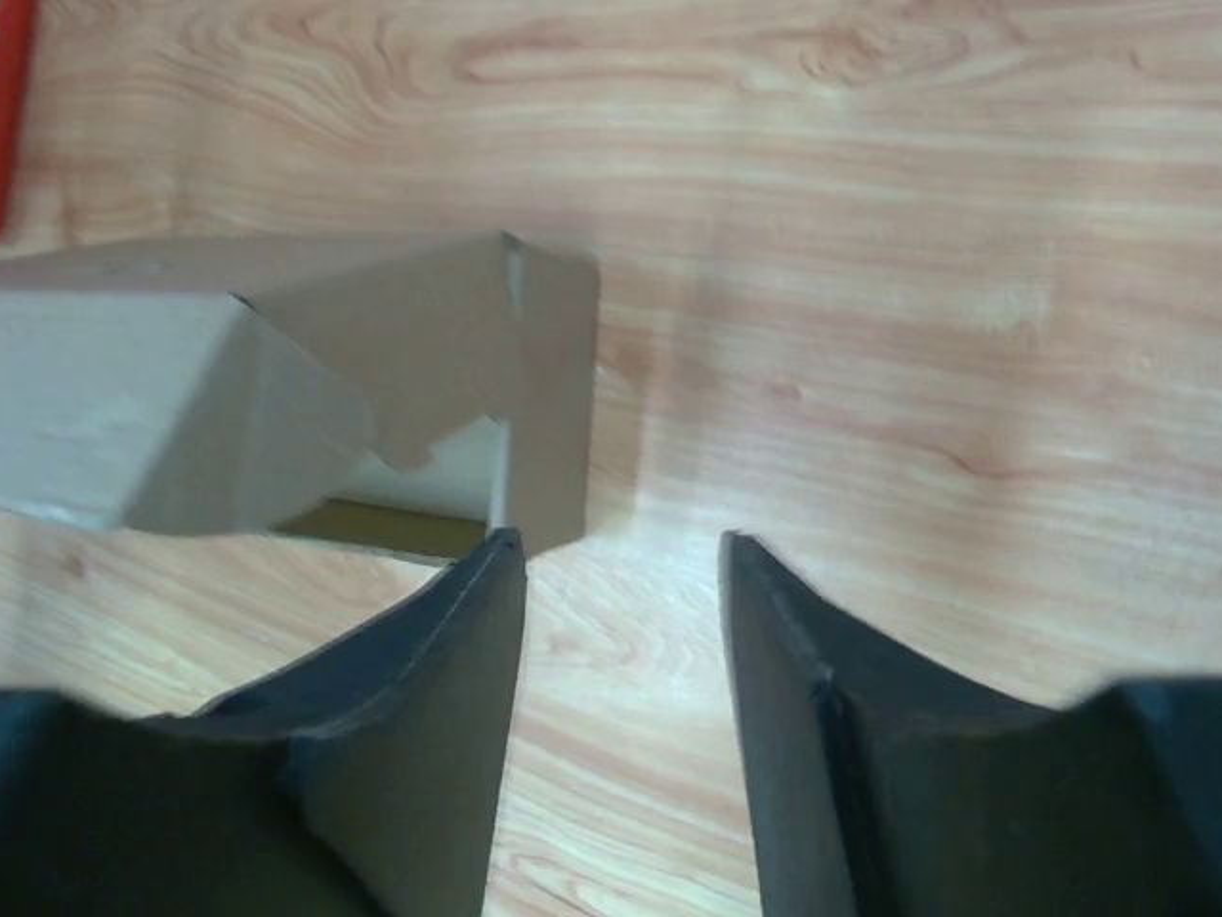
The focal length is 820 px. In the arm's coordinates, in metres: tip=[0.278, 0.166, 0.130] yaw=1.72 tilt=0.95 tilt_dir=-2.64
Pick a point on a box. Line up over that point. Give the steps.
Box: at (230, 392)
Spot straight below the gripper: (774, 508)
Gap right in the image ≈ -0.062 m
Gap up in the image ≈ 0.030 m
Image right, in the arm's axes = (cos(yaw), sin(yaw)) = (cos(1.72), sin(1.72)) = (-0.149, 0.989)
Image up, in the arm's axes = (-sin(yaw), cos(yaw)) = (-0.989, -0.149)
Move = gap right · image right + gap up · image up = -0.062 · (-0.149, 0.989) + 0.030 · (-0.989, -0.149) = (-0.020, -0.066) m
New position = tip + move = (0.278, 0.166) + (-0.020, -0.066) = (0.258, 0.100) m
Length of the move = √((-0.020)² + (-0.066)²) = 0.069 m
Lined up to begin with (within 0.02 m)? 0.069 ≥ 0.02, so no
